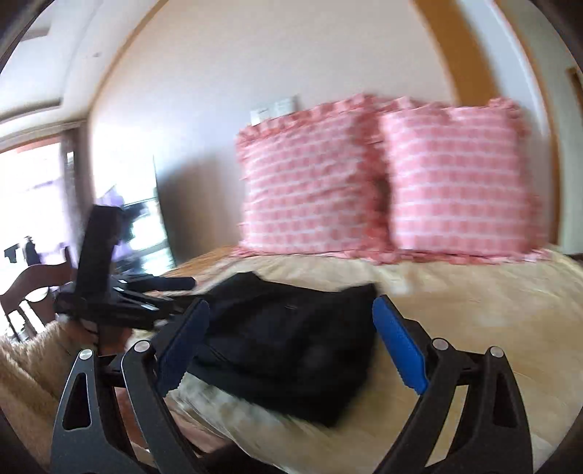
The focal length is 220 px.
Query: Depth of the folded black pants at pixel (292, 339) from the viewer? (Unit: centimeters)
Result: 24.2
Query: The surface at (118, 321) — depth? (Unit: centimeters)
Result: 13.9
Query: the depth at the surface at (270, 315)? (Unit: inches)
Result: 12.0
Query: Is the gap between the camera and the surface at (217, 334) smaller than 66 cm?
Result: yes
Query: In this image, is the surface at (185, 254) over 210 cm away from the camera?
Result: no
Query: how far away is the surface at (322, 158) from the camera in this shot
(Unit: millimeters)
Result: 582
